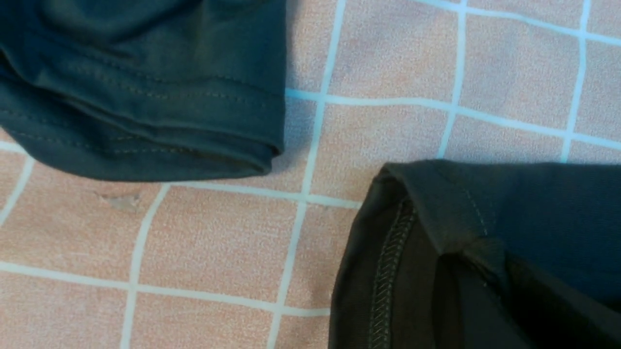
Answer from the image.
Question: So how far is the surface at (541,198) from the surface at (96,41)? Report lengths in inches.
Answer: about 6.1 in

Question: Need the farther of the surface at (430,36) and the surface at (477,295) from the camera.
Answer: the surface at (430,36)

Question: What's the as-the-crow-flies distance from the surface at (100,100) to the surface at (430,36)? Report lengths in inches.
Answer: about 4.3 in

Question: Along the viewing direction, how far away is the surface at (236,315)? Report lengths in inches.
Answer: about 5.7 in

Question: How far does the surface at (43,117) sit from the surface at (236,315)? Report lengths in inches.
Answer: about 3.4 in

